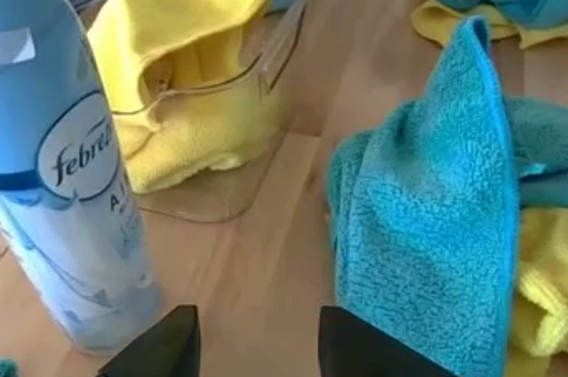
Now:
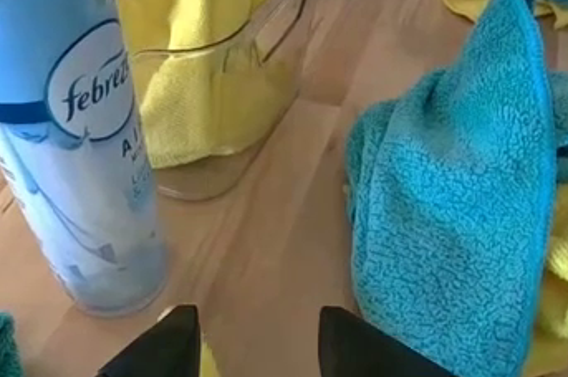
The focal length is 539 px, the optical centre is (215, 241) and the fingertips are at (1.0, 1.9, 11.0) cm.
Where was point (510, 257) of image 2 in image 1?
[482, 282]
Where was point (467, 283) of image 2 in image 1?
[444, 309]
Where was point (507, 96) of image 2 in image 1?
[470, 131]
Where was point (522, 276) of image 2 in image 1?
[494, 301]
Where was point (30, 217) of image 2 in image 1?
[27, 269]
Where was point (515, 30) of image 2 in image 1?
[473, 69]
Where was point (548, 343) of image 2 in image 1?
[523, 362]
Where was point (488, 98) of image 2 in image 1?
[453, 132]
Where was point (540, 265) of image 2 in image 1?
[510, 289]
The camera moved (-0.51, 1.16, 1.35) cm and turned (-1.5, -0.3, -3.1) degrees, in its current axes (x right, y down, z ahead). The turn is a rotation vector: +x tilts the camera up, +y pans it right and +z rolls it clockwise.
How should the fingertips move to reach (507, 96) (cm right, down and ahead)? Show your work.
Same point in image 1: (470, 131)
Lens distortion: small
Without the rotation = (470, 131) rotated by (1.5, 0.3, 3.1) degrees = (481, 130)
Disparity in y = 130 - 96 = 34 px
Pixels from centre = 130 - 241 = -111 px
Depth = (focal length × move down - pixels from centre × move ahead) / disparity = (539 × 1.16 - (-111) × 1.35) / 34 = (625.24 - (-149.85)) / 34 = 775.09 / 34 = 22.8 cm
Right of the camera ≈ 12.5 cm
Down from the camera ≈ -6.2 cm
Offset = (right, down, depth) - fingertips = (12.5, -6.2, 22.8) - (1.0, 1.9, 11.0) = (11.5, -8.1, 11.8) cm
Between the fingers? no
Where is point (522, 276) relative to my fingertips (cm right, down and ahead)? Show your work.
Same point in image 1: (494, 301)
Lens distortion: small
Without the rotation = (494, 301) rotated by (1.5, 0.3, 3.1) degrees = (493, 302)
Disparity in x = 493 - 522 = -29 px
Pixels from centre = 493 - 215 = 278 px
Depth = (focal length × move right - pixels from centre × move ahead) / disparity = (539 × (-0.51) - 278 × 1.35) / (-29) = (-274.89 - 375.3) / (-29) = -650.19 / (-29) = 22.4 cm
Right of the camera = (x - centre x) × depth / focal length = (522 - 215) × 22.4 / 539 = 12.8 cm
Down from the camera = (y - centre y) × depth / focal length = (276 - 241) × 22.4 / 539 = 1.5 cm
Offset = (right, down, depth) - fingertips = (12.8, 1.5, 22.4) - (1.0, 1.9, 11.0) = (11.8, -0.4, 11.4) cm
Between the fingers? no
